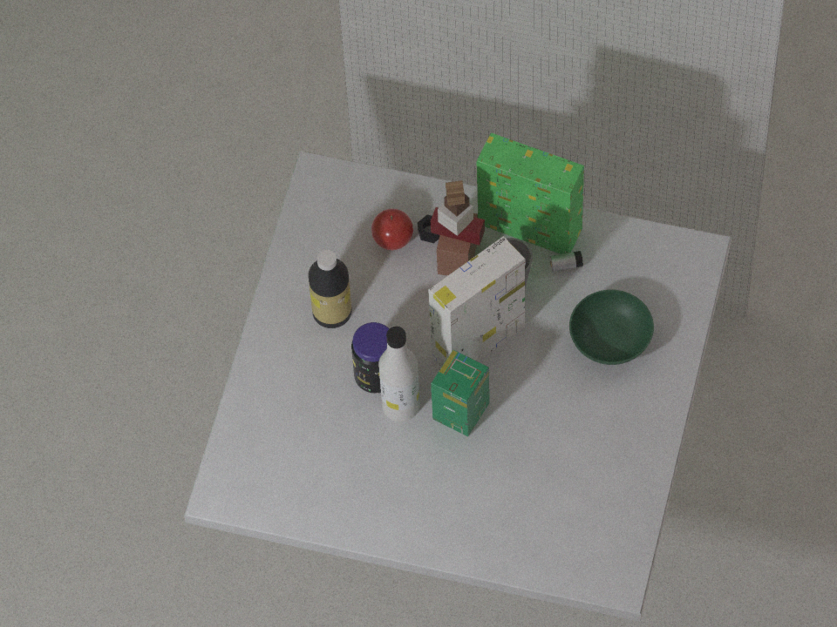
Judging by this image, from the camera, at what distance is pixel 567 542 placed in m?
5.137

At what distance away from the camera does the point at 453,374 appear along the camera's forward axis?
5.148 meters

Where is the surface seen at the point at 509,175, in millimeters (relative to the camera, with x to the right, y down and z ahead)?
(144, -218, 5245)

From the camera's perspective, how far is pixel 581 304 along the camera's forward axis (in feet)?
17.390

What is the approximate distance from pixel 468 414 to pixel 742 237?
98.7 cm

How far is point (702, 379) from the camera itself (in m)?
6.148

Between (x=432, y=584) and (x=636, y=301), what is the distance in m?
0.889

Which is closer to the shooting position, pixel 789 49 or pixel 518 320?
pixel 518 320

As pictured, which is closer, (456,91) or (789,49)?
(456,91)

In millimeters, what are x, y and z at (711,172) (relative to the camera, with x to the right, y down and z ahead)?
(513, -246, 5804)

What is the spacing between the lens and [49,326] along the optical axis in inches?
245.69

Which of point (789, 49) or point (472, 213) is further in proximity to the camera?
point (789, 49)

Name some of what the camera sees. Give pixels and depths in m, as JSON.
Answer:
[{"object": "box", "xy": [530, 194], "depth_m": 5.268}, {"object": "bowl", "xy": [611, 326], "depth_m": 5.316}]

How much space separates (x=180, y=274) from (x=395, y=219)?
102.2 cm

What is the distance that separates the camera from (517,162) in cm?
524.6

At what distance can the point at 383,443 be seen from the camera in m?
5.230

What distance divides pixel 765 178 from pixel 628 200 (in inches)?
19.58

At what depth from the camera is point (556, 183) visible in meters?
5.225
